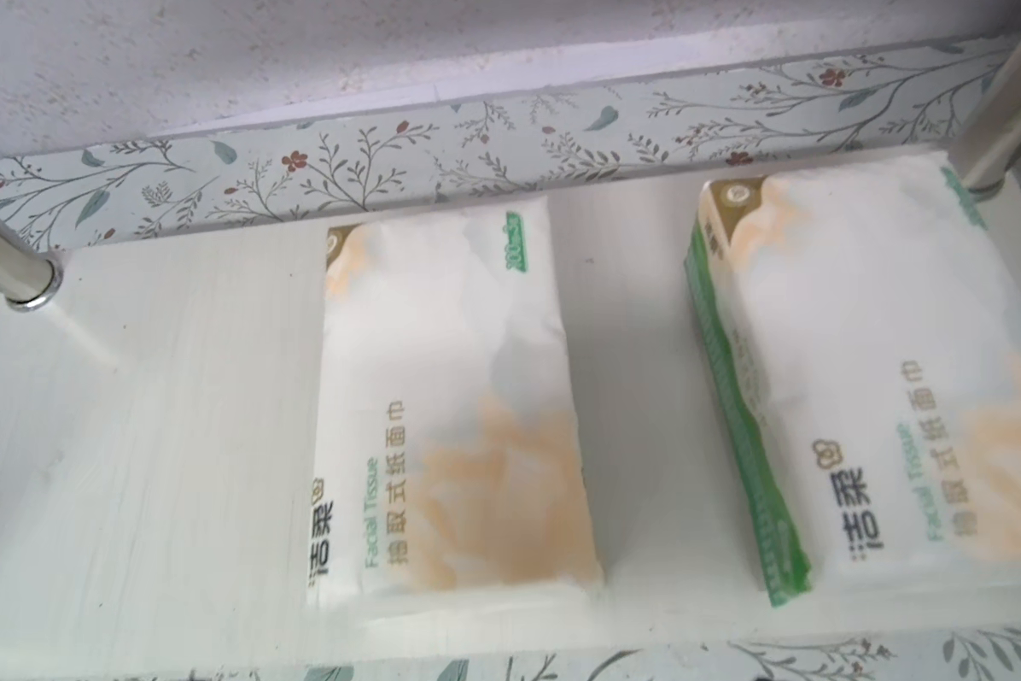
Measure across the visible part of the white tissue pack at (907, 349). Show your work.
Actual size: about 13.4 cm
Edges: (860, 163), (968, 584)
Apparent size = sqrt((968 - 860)^2 + (584 - 163)^2) = 435 px
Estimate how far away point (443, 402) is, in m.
0.182
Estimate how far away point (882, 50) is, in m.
0.389
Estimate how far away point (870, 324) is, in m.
0.176
